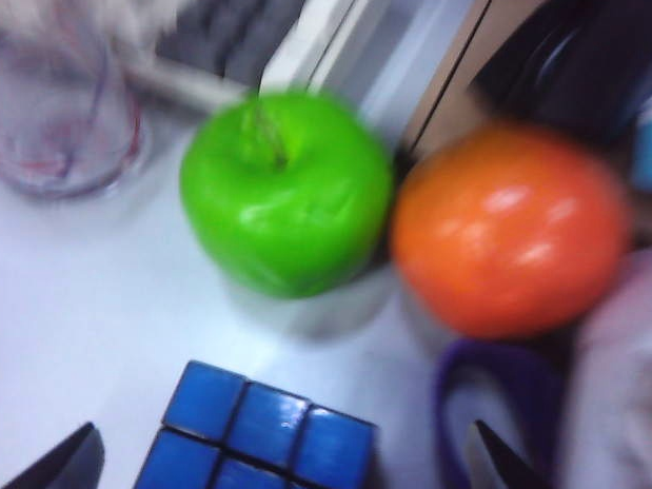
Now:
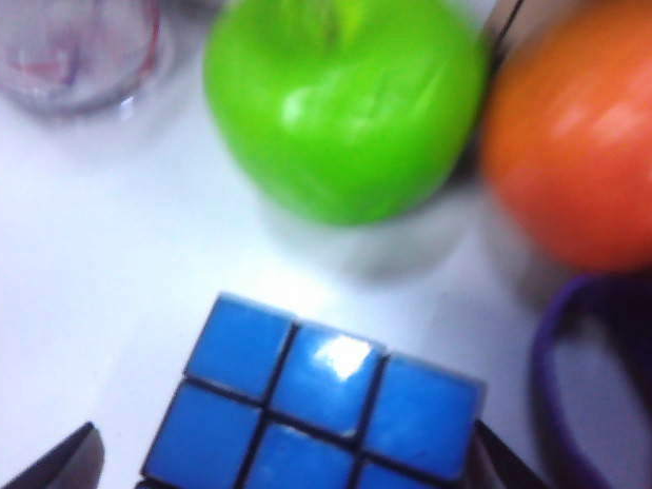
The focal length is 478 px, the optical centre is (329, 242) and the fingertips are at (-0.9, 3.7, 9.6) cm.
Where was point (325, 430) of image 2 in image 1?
[265, 462]
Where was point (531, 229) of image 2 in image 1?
[429, 302]
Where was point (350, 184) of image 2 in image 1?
[290, 272]
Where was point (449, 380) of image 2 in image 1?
[353, 425]
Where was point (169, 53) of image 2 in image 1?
[148, 141]
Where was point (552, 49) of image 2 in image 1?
[433, 177]
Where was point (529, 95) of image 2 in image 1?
[419, 207]
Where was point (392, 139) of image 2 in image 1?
[320, 242]
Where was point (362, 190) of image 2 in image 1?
[300, 275]
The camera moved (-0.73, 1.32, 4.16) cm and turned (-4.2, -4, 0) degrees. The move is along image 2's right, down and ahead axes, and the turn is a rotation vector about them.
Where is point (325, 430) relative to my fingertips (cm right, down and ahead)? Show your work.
Match in image 1: (265, 462)
Lens distortion: small
Without the rotation = (265, 462) rotated by (4.2, 4, 0) degrees = (300, 420)
Disparity in x = 300 - 325 = -25 px
Pixels from centre = 300 - 329 = -29 px
Depth = (focal length * move right - pixels from centre * move ahead) / disparity = (478 * (-0.73) - (-29) * 4.16) / (-25) = (-348.94 - (-120.64)) / (-25) = -228.3 / (-25) = 9.1 cm
Right of the camera = (x - centre x) * depth / focal length = (325 - 329) * 9.1 / 478 = -0.1 cm
Down from the camera = (y - centre y) * depth / focal length = (430 - 242) * 9.1 / 478 = 3.6 cm
From the fingertips = (right, down, depth) - fingertips = (-0.1, 3.6, 9.1) - (-0.9, 3.7, 9.6) = (0.8, -0.1, -0.5) cm
Between the fingers? yes
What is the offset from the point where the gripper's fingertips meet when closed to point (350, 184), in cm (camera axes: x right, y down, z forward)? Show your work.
Match in image 1: (290, 272)
Lens distortion: small
Without the rotation = (290, 272) rotated by (4.2, 4, 0) degrees = (324, 237)
Disparity in y = 237 - 184 = 53 px
Pixels from centre = 237 - 242 = -5 px
Depth = (focal length * move down - pixels from centre * move ahead) / disparity = (478 * 1.32 - (-5) * 4.16) / 53 = (630.96 - (-20.8)) / 53 = 651.76 / 53 = 12.3 cm
Right of the camera = (x - centre x) * depth / focal length = (350 - 329) * 12.3 / 478 = 0.5 cm
Down from the camera = (y - centre y) * depth / focal length = (184 - 242) * 12.3 / 478 = -1.5 cm
From the fingertips = (right, down, depth) - fingertips = (0.5, -1.5, 12.3) - (-0.9, 3.7, 9.6) = (1.4, -5.2, 2.7) cm
Between the fingers? no
